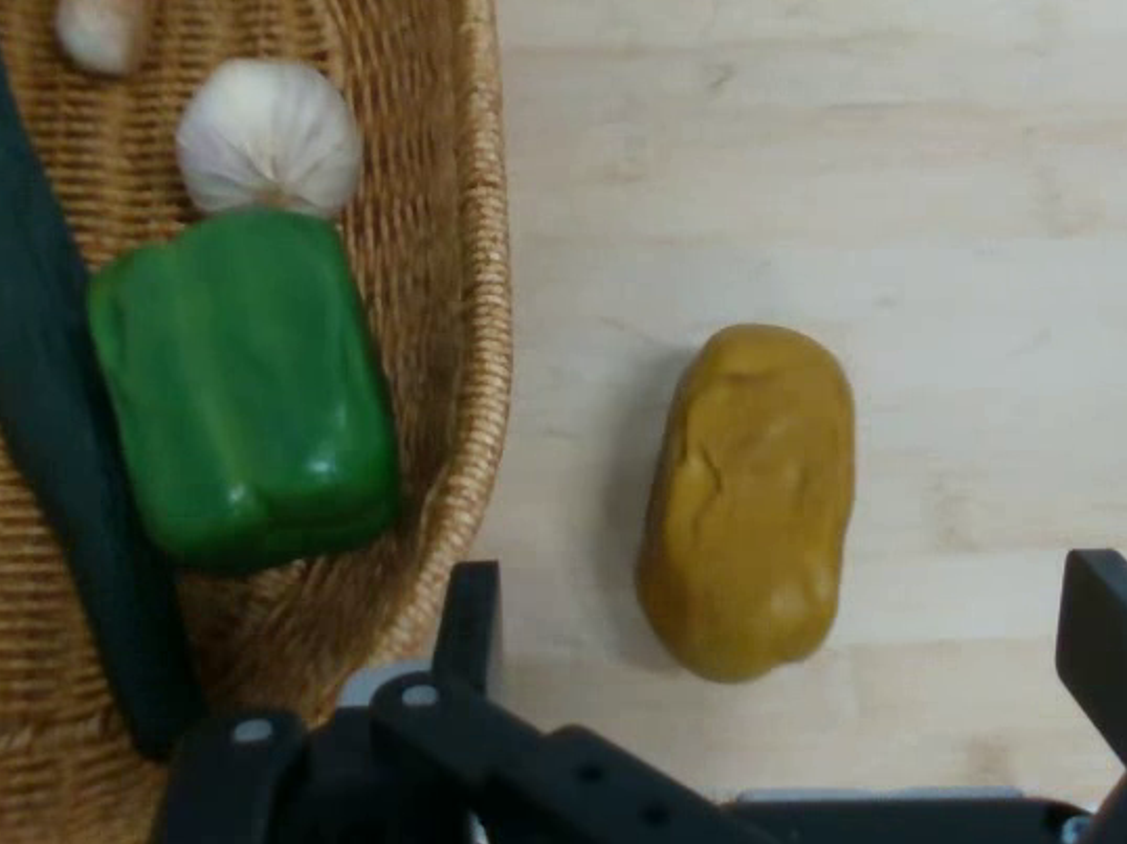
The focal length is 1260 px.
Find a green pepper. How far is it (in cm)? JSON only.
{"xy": [246, 386], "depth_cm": 29.2}
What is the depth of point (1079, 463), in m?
0.372
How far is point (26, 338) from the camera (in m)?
0.316
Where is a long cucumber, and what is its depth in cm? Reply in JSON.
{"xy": [26, 348], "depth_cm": 31.5}
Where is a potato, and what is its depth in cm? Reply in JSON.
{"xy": [748, 497], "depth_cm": 31.0}
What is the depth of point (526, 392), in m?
0.370
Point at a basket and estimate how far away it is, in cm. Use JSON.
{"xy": [455, 262], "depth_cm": 32.6}
